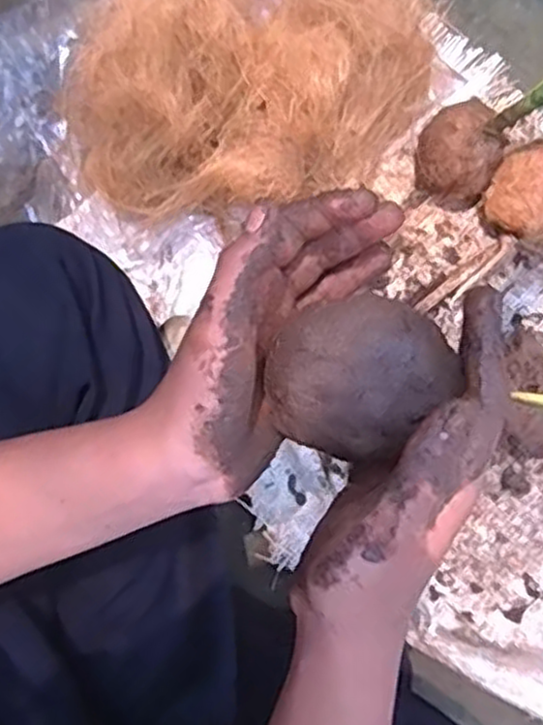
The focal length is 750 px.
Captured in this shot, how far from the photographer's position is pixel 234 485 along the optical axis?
1.089 feet

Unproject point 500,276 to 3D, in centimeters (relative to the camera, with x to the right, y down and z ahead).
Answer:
(21.8, -8.2, 72.1)

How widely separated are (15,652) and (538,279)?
54.8 centimetres

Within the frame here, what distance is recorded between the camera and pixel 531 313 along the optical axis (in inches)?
28.18

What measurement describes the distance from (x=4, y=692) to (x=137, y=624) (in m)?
0.094

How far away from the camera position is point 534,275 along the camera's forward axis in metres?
0.721

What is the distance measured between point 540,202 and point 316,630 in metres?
0.487

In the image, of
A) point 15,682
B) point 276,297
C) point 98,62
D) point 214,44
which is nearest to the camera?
point 276,297

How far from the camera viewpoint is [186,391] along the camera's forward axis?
0.983 ft

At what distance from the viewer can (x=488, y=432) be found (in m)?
0.300

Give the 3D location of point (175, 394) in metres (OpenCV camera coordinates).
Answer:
(-0.039, 0.012, 0.304)

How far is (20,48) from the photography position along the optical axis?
71.6 cm

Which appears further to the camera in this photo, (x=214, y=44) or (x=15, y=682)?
(x=214, y=44)

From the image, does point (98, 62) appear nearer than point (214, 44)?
No

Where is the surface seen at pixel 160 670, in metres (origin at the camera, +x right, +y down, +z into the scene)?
(-0.072, 0.197, 0.490)

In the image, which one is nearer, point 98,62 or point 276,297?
point 276,297

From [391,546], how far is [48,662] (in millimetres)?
277

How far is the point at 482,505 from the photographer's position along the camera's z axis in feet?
2.224

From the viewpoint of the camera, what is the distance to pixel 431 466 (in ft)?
0.922

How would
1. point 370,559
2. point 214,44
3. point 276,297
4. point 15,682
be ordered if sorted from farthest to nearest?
point 214,44, point 15,682, point 276,297, point 370,559

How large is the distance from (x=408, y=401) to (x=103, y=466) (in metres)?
0.128

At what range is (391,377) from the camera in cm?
30.5
